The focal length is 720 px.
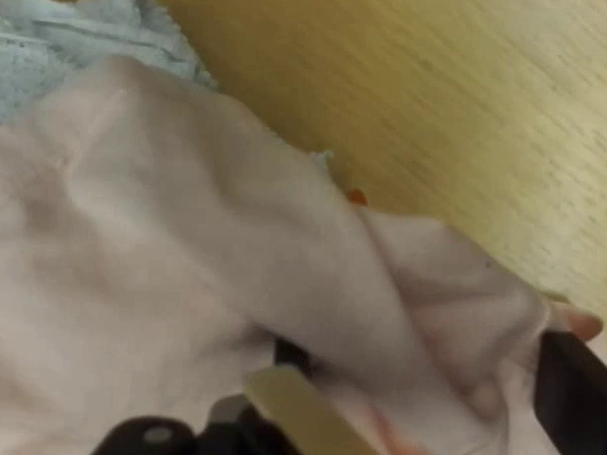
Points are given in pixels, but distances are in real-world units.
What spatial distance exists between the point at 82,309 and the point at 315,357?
5.3 centimetres

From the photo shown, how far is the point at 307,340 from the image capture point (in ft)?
0.512

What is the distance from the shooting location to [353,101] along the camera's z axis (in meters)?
0.260

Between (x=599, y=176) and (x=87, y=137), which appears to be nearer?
(x=87, y=137)

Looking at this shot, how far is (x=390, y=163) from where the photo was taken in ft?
0.861

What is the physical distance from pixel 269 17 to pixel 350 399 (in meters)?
0.150

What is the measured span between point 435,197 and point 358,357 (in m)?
0.115

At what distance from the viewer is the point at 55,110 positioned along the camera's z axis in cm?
17.2

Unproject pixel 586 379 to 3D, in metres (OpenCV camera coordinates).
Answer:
(0.057, 0.031, 0.145)

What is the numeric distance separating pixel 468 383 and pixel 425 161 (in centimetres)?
10.7

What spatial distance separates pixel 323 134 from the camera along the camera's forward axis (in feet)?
0.861

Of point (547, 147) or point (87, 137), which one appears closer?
point (87, 137)

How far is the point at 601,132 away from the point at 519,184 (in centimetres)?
3.3

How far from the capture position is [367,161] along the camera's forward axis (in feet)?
0.862

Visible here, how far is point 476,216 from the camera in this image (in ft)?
0.864

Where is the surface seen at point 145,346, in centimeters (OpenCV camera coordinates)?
(-3.5, 2.6, 15.9)

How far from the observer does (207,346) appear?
0.521 feet

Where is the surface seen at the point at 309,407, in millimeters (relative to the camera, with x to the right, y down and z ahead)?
(1, 29, 116)

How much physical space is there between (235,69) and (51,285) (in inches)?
4.97

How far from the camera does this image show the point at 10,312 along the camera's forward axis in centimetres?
16.1

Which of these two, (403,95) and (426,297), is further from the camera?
(403,95)
